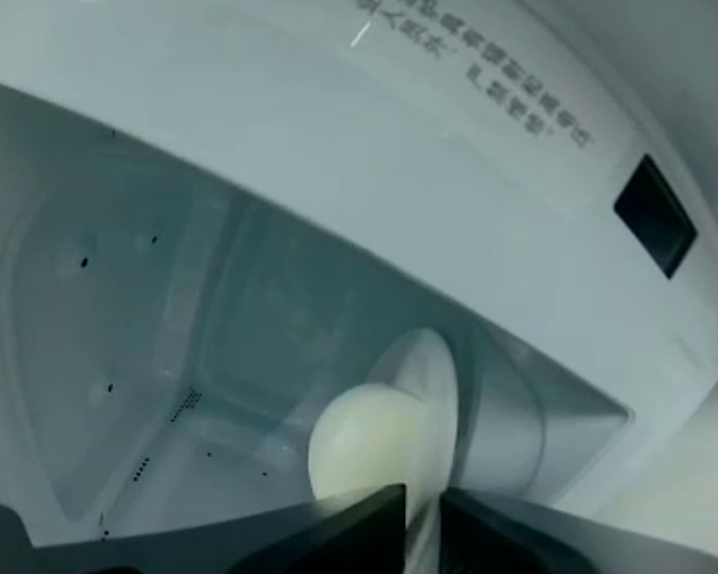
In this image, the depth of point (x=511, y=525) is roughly 5.5cm.
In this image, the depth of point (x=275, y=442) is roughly 33.6cm.
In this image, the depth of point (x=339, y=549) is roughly 5.8cm.
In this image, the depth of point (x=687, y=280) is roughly 3.7cm.
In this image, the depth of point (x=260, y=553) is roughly 5.0cm.
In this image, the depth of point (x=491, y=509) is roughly 6.6cm.
